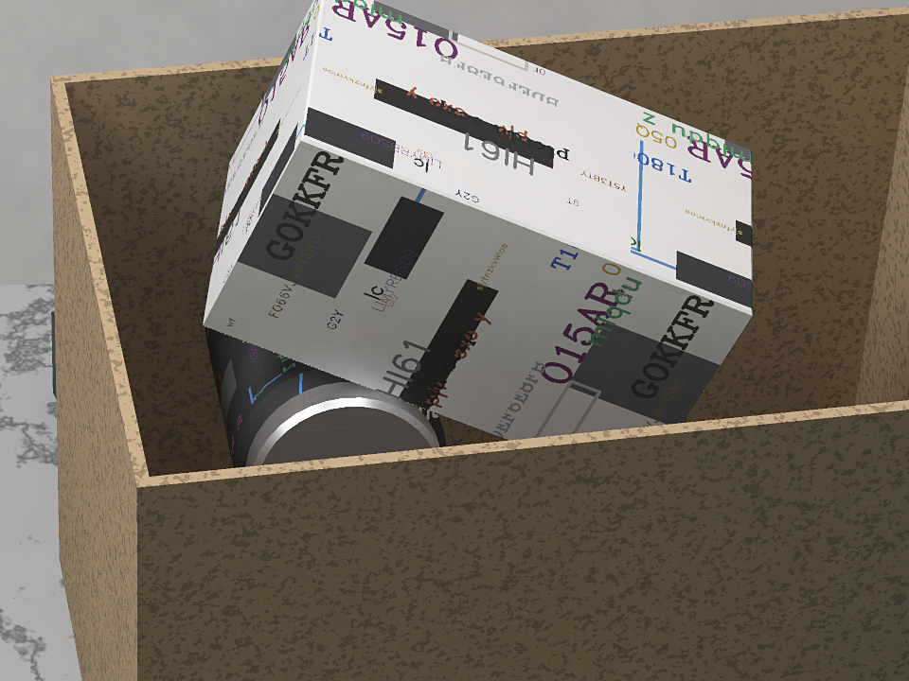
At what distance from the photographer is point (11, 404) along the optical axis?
150.6cm

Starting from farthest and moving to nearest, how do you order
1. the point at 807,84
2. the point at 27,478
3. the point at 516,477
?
the point at 27,478 → the point at 807,84 → the point at 516,477

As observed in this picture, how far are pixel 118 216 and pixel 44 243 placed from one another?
0.446 metres

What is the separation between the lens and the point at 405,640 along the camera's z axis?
3.998 ft

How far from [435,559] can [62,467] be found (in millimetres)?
236

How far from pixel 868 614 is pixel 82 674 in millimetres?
298

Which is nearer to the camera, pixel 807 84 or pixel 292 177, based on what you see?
pixel 292 177

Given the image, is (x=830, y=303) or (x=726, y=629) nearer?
(x=726, y=629)

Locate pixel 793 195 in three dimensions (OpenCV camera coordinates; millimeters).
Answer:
(119, -51, 1395)

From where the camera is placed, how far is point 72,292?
4.249 ft

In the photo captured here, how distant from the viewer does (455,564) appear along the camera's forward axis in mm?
1201

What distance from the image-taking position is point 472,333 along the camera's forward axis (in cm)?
122.5

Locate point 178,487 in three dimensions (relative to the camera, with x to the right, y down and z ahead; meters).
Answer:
(-0.081, 0.043, 1.157)

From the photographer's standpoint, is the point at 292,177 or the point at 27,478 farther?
the point at 27,478

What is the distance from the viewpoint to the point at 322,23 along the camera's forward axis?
1.228 meters

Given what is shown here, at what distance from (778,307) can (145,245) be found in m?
0.237

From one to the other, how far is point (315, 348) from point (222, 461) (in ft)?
0.655

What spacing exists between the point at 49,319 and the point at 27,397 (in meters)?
0.047

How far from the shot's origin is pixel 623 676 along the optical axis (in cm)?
124.9

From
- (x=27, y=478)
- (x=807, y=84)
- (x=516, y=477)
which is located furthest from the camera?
(x=27, y=478)

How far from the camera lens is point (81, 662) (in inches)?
54.80

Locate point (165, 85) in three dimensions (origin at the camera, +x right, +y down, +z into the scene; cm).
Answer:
(-9.5, -8.4, 130.7)

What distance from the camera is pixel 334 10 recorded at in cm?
123.6
